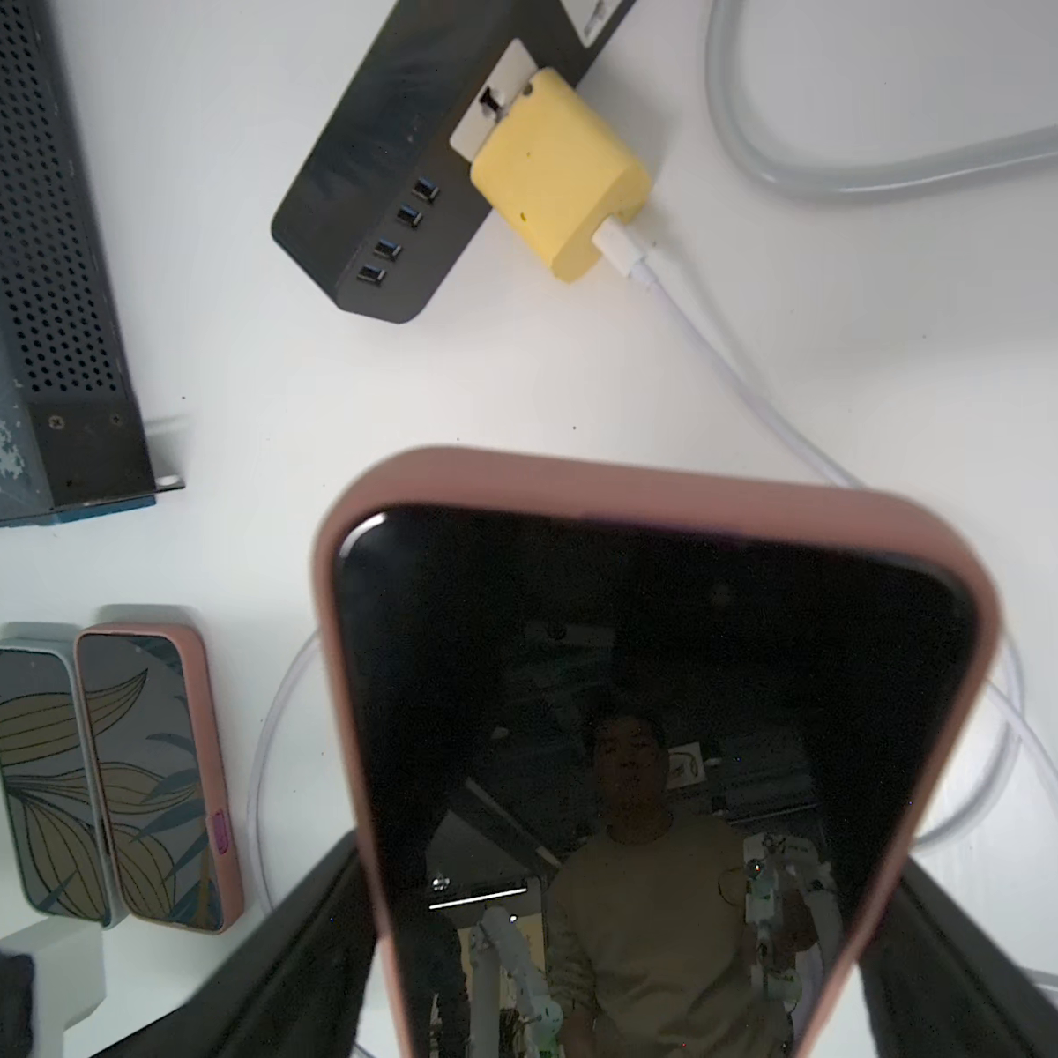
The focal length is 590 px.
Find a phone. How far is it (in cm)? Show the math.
Pixel: (141, 663)
Opposite edges: (135, 624), (184, 926)
Size in pixels = √((184 - 135)² + (926 - 624)²) = 306 px
True size ≈ 14.9 cm
Distance from the camera = focal length · true size / size in pixels = 590 · 14.9 / 306 = 28.7 cm
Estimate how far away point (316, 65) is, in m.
0.23
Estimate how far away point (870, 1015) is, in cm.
8.7
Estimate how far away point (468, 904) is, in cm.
9.9
